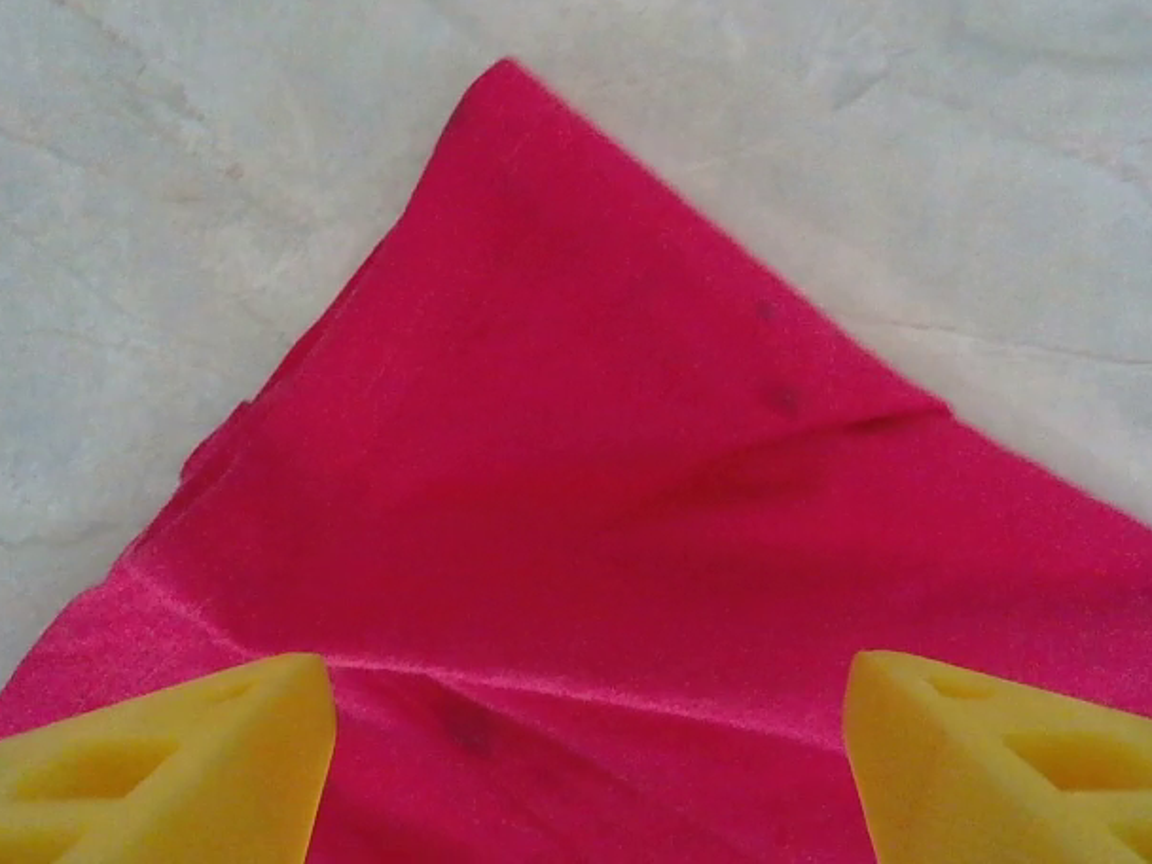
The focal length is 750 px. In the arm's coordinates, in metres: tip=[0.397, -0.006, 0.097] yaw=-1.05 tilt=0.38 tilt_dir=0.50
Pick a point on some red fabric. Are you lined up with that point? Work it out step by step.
Red fabric: at (586, 503)
Where the gripper would land: (583, 541)
Error right in the picture ~ 0.001 m
Error up in the picture ~ 0.009 m
Picture right, in the arm's axes = (cos(yaw), sin(yaw)) = (cos(-1.05), sin(-1.05)) = (0.498, -0.867)
Picture up, in the arm's axes = (-sin(yaw), cos(yaw)) = (0.867, 0.498)
Move = error right * picture right + error up * picture up = 0.001 * (0.498, -0.867) + 0.009 * (0.867, 0.498) = (0.008, 0.004) m
Goal = tip + move = (0.397, -0.006) + (0.008, 0.004) = (0.405, -0.002) m
Distance to move = sqrt(0.008**2 + 0.004**2) = 0.009 m
Lined up (within 0.02 m)? 0.009 < 0.02, so yes
